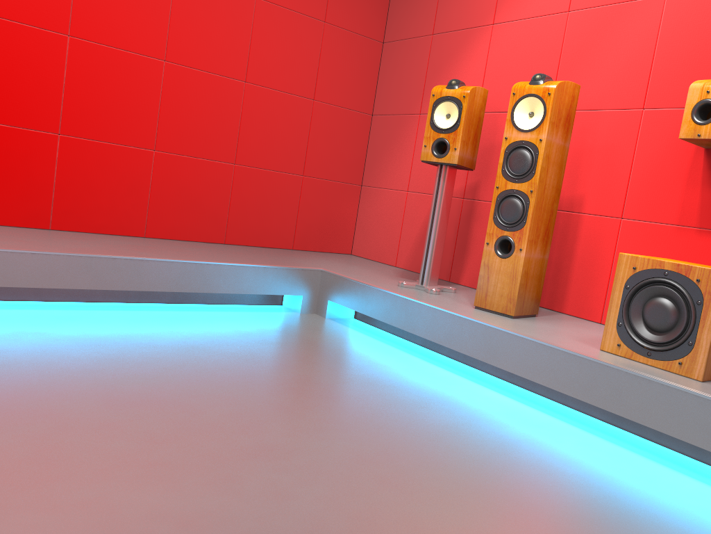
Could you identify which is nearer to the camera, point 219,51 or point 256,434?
point 256,434

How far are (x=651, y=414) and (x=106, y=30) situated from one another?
3.10 metres

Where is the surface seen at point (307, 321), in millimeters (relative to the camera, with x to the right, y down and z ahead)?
(-247, 280, 3158)

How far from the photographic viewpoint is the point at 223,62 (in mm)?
3649

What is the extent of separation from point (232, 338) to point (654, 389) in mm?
1603

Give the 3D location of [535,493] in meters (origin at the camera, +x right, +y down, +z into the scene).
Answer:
(0.45, 0.57, 1.55)

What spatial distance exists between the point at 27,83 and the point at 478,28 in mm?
2464

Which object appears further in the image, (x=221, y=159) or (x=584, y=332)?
(x=221, y=159)

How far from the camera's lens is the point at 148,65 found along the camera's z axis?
3.40 metres

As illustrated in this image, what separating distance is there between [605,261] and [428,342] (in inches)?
36.0

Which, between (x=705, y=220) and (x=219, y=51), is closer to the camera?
(x=705, y=220)

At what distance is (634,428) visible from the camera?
214cm

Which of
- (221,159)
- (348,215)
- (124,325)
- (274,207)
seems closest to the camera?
(124,325)

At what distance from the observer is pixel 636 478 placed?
1746mm

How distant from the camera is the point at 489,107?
3.51 metres

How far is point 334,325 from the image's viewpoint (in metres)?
3.16

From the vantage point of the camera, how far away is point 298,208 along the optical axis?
4.14 metres

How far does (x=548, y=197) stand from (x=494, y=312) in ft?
1.81

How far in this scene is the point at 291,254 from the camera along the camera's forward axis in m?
3.85

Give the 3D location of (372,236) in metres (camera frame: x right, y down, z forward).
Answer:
(0.12, -0.21, 4.29)

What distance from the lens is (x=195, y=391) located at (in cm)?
190

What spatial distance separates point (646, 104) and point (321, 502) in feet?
7.73

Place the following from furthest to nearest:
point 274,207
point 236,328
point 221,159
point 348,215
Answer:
point 348,215 → point 274,207 → point 221,159 → point 236,328
